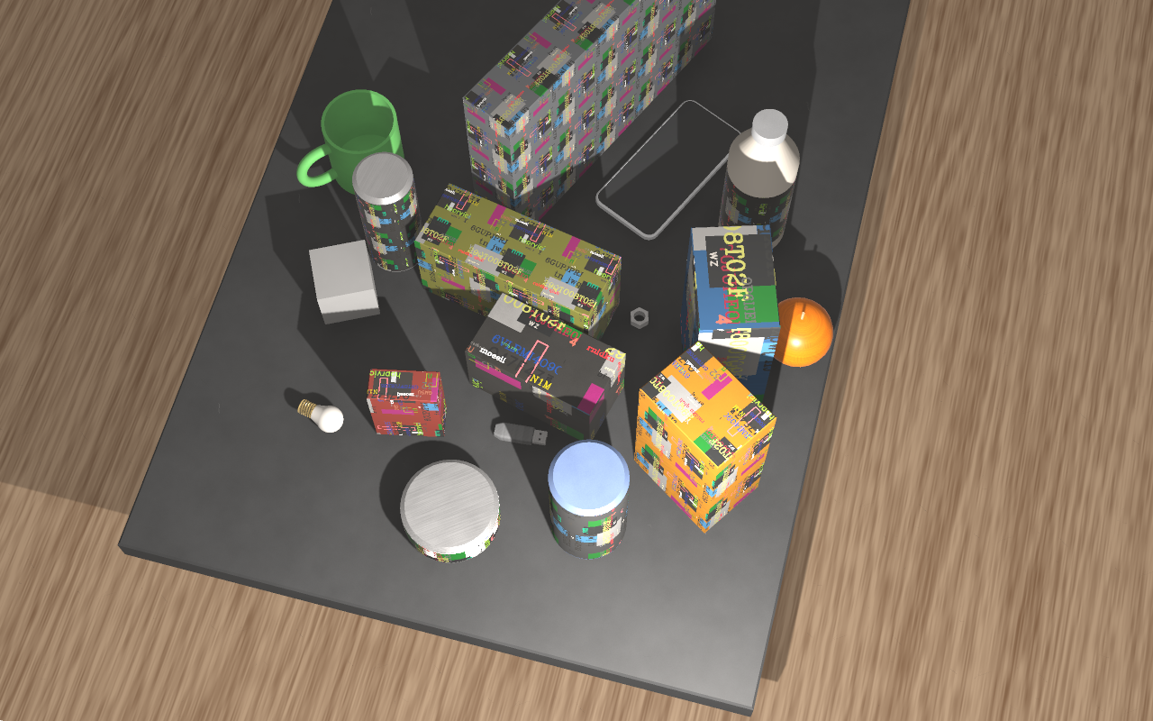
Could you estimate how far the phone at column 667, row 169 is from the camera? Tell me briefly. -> 1.59 m.
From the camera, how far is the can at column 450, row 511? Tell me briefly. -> Maybe 1.42 m.
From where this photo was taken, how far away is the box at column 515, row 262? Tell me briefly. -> Around 1.45 m.
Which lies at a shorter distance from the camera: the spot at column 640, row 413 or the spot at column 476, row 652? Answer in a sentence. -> It looks like the spot at column 640, row 413 is nearer.
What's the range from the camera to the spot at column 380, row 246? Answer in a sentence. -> I'd say 1.51 m.
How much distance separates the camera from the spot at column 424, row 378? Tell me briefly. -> Approximately 1.42 m.
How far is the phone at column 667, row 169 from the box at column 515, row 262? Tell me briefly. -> Close to 0.22 m.
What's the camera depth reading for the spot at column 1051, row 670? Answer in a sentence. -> It's roughly 2.18 m from the lens.
